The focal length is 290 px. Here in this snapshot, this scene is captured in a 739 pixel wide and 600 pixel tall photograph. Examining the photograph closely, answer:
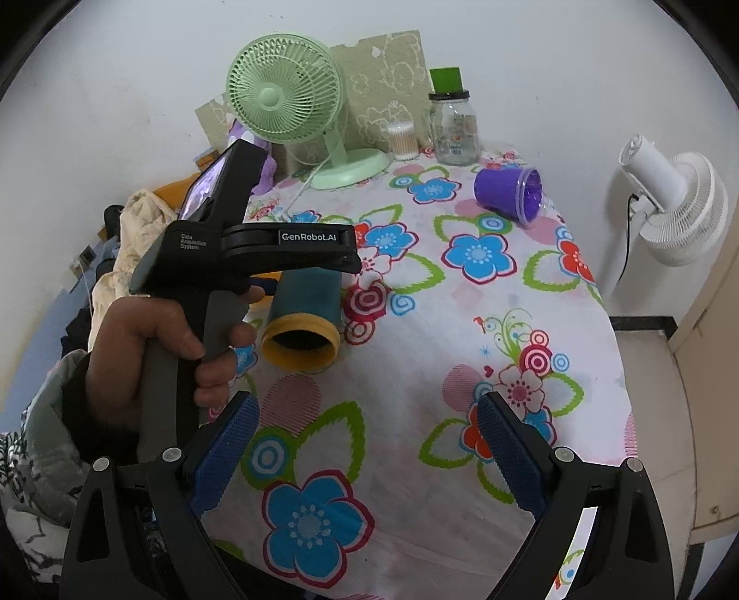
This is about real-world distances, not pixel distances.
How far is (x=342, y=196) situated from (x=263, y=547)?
1.620ft

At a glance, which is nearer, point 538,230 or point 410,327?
point 410,327

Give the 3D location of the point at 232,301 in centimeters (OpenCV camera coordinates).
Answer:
(-8.8, -0.9, 17.1)

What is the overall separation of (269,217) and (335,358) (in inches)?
14.42

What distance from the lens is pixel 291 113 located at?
0.360 m

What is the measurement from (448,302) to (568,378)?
0.129m

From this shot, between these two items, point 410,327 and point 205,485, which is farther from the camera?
point 410,327

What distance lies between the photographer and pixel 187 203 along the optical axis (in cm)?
17.6

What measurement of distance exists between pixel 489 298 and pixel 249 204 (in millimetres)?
567

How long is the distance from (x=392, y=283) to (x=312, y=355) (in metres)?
0.109

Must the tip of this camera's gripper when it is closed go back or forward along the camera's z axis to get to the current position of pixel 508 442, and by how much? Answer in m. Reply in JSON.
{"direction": "back", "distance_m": 0.047}

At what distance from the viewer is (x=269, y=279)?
29.0 centimetres

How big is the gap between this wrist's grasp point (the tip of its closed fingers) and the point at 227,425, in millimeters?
66

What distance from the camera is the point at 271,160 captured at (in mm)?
570

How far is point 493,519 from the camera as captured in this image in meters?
0.132

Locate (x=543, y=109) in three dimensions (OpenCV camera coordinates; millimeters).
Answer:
(382, -445, 401)

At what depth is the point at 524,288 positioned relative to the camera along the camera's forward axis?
241mm

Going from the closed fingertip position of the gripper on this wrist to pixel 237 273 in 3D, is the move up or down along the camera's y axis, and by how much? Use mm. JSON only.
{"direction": "up", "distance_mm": 61}

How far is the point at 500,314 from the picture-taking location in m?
0.230

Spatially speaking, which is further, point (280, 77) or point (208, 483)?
point (280, 77)

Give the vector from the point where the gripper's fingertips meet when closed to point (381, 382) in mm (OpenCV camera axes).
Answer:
(10, 16, 91)

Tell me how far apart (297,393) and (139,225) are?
830 millimetres

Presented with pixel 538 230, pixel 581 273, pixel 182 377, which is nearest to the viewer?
pixel 182 377

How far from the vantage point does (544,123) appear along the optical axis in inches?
16.80

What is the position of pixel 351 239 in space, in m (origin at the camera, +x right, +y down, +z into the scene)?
(-0.010, -0.048, 0.177)

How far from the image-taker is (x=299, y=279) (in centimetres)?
24.3

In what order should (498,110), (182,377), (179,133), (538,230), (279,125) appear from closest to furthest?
1. (182,377)
2. (538,230)
3. (279,125)
4. (498,110)
5. (179,133)
